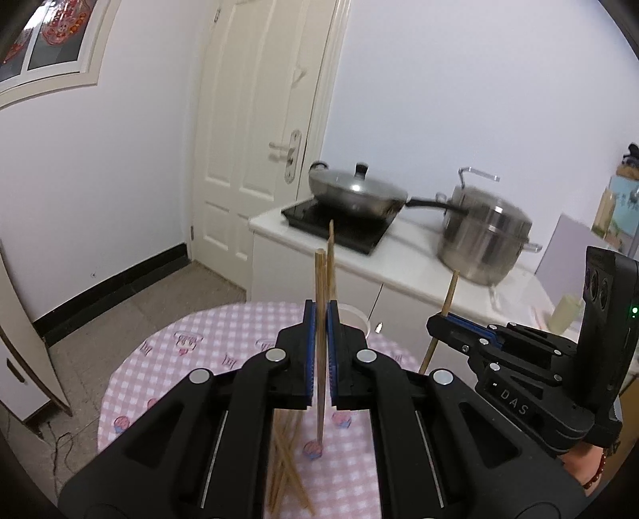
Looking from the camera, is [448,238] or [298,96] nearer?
[448,238]

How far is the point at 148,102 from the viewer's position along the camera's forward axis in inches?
38.70

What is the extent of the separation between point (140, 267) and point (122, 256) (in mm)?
172

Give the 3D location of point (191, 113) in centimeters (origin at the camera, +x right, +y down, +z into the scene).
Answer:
(-82.9, -84.7, 125.0)

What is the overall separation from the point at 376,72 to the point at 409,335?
0.954m

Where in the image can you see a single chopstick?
[451,293]

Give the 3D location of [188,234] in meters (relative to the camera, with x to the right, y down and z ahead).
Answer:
(-0.979, -0.091, 1.631)

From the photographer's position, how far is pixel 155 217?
4.524 feet

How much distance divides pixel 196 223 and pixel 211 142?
585mm

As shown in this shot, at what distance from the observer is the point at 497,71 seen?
58.0 cm

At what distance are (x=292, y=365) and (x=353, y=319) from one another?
0.306 meters

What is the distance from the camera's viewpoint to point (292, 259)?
2.133ft

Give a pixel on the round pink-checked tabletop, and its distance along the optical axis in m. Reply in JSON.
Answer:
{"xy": [192, 359], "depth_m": 0.334}

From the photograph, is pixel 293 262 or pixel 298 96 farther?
pixel 298 96

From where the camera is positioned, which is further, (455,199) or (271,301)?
(271,301)

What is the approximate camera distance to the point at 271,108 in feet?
3.424

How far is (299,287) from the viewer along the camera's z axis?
26.44 inches

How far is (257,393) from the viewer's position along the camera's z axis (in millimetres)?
60

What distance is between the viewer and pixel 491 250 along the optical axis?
54.1cm
